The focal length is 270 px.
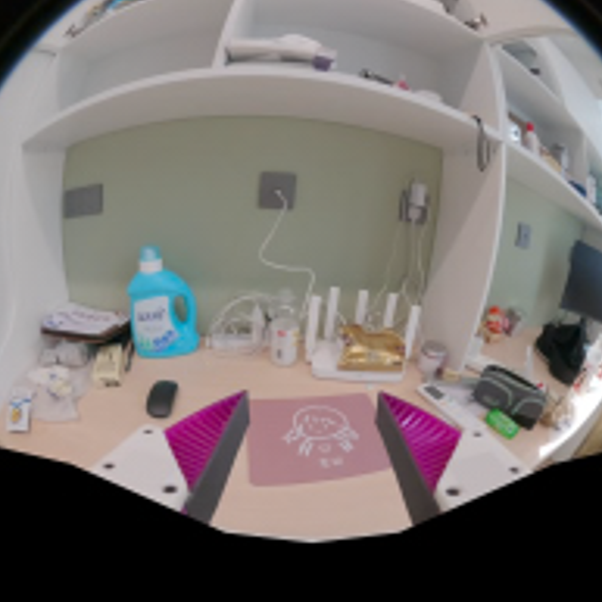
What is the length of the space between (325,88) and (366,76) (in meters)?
0.100

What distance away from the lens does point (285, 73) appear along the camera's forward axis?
325 millimetres

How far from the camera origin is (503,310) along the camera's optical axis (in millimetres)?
889

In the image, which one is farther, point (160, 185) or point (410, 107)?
point (160, 185)

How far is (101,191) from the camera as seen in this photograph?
1.860ft

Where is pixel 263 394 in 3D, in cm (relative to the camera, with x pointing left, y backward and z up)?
(8.0, -55.2, -19.8)

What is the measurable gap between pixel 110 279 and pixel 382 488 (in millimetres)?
843

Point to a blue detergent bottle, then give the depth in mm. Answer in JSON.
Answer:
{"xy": [163, 307], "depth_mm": 589}

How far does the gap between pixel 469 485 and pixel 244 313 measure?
0.717 metres

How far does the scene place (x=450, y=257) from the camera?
0.652 meters

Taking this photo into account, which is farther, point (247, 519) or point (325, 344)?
point (325, 344)

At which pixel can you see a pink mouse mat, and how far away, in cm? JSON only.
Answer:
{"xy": [313, 447], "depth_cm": 42.4}

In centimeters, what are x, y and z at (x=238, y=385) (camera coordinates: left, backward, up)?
(13.8, -57.3, -18.5)

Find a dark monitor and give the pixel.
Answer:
[597,285]

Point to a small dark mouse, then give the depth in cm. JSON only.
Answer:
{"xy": [163, 397], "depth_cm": 46.7}

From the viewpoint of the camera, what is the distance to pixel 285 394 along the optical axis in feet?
1.833

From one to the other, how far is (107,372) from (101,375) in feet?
0.062

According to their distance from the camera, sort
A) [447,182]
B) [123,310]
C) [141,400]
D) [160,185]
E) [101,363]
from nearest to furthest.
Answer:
[141,400], [101,363], [160,185], [447,182], [123,310]

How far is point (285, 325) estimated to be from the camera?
616 mm

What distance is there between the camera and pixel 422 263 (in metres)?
0.756

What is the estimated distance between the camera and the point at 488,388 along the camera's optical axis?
0.484 m

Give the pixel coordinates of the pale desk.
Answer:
(104, 447)
